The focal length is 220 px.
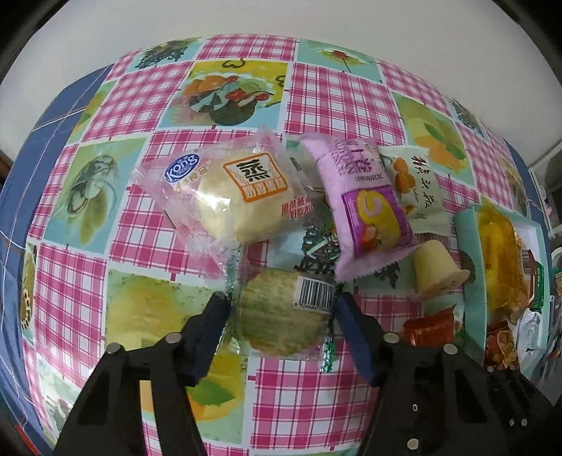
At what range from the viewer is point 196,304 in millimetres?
129

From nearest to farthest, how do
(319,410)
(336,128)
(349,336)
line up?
1. (349,336)
2. (319,410)
3. (336,128)

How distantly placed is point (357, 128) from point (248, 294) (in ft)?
0.57

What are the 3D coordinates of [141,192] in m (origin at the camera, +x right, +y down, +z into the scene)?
(-0.113, -0.040, 0.147)

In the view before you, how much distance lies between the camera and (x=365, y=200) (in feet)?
0.39

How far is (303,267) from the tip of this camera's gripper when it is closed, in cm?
2.6

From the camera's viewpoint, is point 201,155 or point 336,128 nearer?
point 201,155

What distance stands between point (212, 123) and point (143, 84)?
145mm

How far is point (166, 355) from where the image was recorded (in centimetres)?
6.2

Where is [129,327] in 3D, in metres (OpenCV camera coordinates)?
(-0.108, 0.062, 0.119)

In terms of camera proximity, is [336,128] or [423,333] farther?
[336,128]

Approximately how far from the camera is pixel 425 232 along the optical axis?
144 mm

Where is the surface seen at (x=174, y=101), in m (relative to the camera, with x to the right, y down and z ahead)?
(-0.109, -0.145, 0.171)

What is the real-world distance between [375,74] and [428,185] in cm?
18.4

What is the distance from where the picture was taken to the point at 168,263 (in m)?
0.13

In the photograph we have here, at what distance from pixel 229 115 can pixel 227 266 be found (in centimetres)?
13.7

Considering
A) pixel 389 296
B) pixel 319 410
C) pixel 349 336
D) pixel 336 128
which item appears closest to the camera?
pixel 349 336

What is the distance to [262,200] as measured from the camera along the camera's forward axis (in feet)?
0.35

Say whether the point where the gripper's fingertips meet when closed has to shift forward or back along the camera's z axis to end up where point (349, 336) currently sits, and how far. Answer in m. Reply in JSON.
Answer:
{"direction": "back", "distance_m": 0.038}

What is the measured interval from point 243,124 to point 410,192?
150mm

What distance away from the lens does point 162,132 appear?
0.532 feet

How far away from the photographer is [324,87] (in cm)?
18.7

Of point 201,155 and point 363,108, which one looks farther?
point 363,108

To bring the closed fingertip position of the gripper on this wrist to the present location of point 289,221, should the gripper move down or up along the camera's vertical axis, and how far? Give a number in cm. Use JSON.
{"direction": "up", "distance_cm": 4.6}

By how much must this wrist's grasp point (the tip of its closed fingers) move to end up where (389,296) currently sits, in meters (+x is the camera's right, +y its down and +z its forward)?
(0.081, 0.006, 0.010)

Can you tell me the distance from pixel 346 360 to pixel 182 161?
15.7cm

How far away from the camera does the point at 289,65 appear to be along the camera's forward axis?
0.19m
